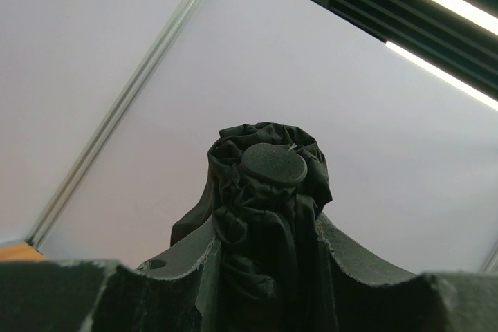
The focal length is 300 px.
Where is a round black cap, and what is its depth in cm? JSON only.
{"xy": [274, 164], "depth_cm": 10.8}
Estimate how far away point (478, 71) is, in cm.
217.1
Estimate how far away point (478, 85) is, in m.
2.279
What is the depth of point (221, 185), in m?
0.109
